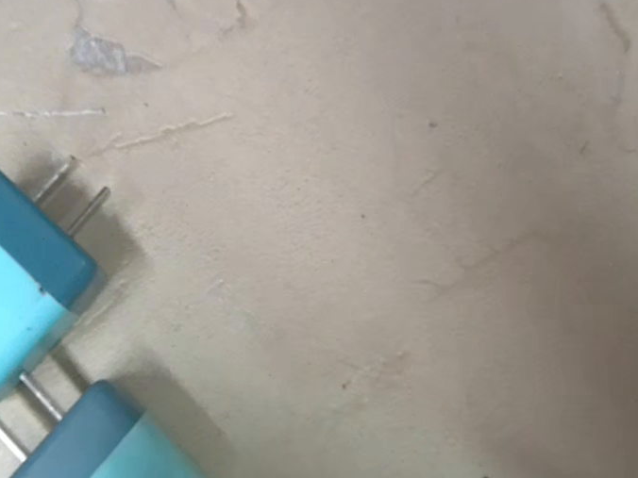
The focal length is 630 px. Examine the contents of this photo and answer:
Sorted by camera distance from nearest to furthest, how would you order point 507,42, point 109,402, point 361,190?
point 109,402, point 361,190, point 507,42

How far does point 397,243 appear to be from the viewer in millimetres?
197

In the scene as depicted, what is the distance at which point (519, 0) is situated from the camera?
0.223 metres

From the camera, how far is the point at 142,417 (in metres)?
0.147

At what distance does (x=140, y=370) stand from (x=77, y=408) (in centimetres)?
3.2

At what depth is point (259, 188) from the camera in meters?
0.191

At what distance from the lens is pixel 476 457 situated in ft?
0.624

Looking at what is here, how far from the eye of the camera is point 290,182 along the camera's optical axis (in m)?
0.194

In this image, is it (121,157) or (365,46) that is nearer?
(121,157)

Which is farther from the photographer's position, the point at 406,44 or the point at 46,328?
the point at 406,44

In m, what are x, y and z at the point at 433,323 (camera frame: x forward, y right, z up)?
(0.195, 0.031, -0.023)

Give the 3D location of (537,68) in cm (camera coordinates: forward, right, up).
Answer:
(21.9, 6.6, 5.1)

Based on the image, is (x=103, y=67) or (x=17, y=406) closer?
(x=17, y=406)

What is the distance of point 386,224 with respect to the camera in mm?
198

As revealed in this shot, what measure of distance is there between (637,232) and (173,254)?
0.458ft

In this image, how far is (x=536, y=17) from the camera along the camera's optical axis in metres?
0.223

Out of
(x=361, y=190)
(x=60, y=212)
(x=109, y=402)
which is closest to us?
(x=109, y=402)

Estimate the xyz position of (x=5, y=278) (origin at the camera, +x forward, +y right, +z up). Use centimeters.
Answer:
(14.4, -7.7, -0.9)

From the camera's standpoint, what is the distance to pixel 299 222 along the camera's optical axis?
7.56 inches

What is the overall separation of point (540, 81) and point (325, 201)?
0.259 ft

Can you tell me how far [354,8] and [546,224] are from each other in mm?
86

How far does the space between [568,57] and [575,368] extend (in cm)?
9.1

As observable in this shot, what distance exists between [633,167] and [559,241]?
1.34 inches
